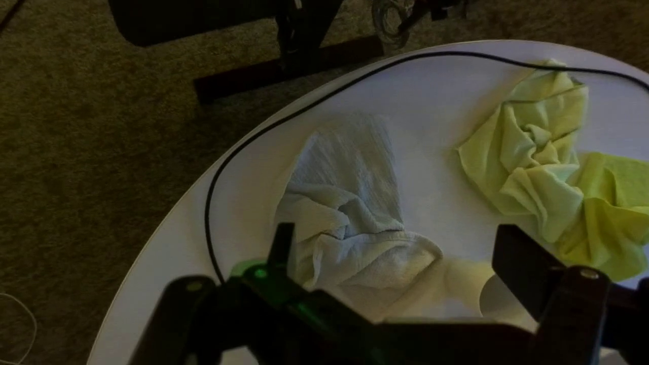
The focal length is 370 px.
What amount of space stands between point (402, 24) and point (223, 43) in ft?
2.446

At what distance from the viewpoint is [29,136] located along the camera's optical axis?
44.70 inches

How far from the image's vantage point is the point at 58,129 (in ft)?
3.765

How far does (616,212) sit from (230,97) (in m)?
1.043

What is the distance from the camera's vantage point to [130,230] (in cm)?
120.1

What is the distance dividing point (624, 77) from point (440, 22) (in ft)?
2.648

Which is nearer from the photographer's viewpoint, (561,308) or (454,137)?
(561,308)

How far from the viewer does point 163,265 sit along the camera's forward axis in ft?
1.705

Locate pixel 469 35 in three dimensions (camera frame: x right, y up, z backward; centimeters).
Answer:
(50.7, 52.7, -131.8)

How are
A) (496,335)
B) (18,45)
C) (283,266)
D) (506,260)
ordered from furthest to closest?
1. (18,45)
2. (506,260)
3. (283,266)
4. (496,335)

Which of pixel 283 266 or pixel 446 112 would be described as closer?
pixel 283 266

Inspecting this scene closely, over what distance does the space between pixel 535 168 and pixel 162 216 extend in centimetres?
107.8

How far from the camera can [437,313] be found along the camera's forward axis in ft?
1.938

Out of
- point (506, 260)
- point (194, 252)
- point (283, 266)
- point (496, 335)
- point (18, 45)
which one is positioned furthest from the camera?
point (18, 45)

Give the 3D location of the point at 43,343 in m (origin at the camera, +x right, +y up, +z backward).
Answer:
(-0.895, -0.507, -1.181)

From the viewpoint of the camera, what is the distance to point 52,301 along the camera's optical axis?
1178 mm

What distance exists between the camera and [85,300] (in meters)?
1.195

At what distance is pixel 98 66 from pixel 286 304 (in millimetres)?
1330

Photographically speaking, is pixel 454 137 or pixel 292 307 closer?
pixel 292 307

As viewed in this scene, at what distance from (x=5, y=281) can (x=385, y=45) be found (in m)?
1.411

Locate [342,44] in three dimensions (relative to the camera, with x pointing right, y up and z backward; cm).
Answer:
(5.3, 45.3, -120.0)

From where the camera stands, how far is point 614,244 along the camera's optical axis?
57.1 centimetres

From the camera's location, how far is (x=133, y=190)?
46.97 inches
